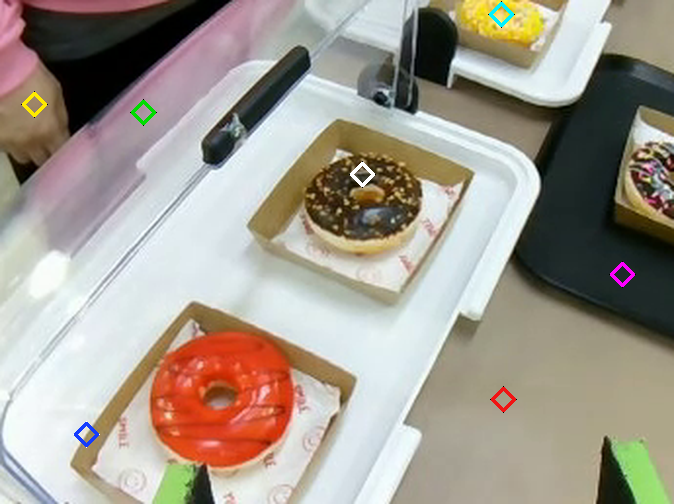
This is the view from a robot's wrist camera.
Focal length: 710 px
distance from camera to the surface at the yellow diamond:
665 millimeters
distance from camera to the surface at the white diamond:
564 millimeters
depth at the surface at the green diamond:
365 millimeters
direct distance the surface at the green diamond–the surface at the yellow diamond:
371 millimeters
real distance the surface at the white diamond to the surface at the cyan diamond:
282 millimeters
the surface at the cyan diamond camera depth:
707 millimeters
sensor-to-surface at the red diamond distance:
478 millimeters
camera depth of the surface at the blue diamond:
425 millimeters
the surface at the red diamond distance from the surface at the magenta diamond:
162 millimeters
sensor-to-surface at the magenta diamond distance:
550 millimeters
